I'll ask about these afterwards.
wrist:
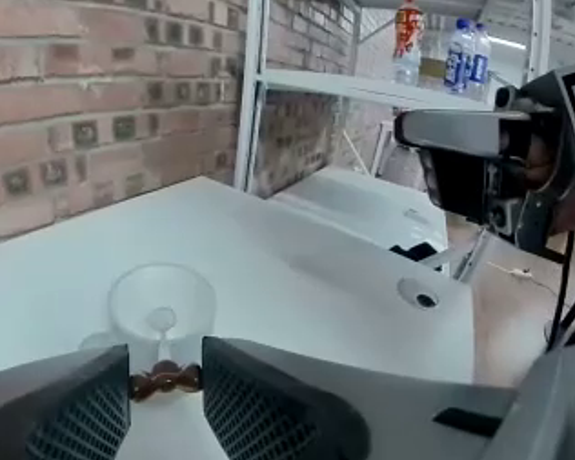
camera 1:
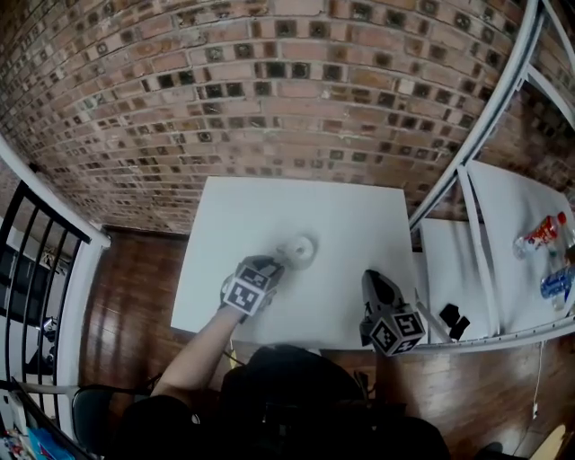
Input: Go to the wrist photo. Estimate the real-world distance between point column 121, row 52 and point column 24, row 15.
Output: 17.2 centimetres
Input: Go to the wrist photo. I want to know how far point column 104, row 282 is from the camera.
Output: 28.5 centimetres
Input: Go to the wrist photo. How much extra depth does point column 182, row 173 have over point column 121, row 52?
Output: 25.9 centimetres
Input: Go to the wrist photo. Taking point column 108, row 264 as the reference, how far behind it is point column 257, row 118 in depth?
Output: 37.5 centimetres
